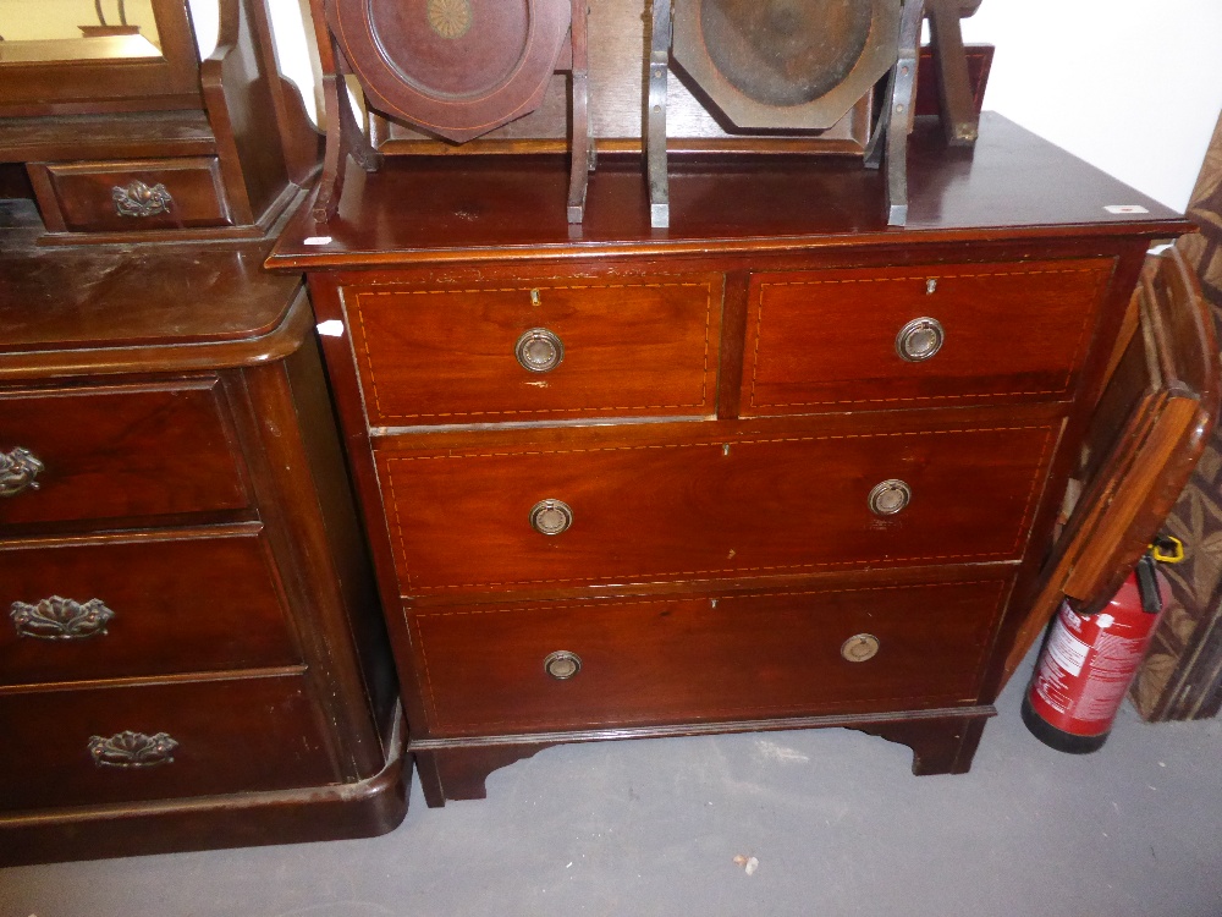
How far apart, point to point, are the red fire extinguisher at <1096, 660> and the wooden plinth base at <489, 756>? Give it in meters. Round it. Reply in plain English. My estimate is 1.0m.
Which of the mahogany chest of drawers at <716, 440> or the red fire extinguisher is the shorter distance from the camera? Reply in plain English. The mahogany chest of drawers is closer.
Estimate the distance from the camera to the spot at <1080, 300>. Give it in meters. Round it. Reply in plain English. Its depth is about 1.4m.
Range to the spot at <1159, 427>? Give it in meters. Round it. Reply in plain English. I'd estimate 1.6m.
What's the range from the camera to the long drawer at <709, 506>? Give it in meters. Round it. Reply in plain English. I'd say 1.5m.
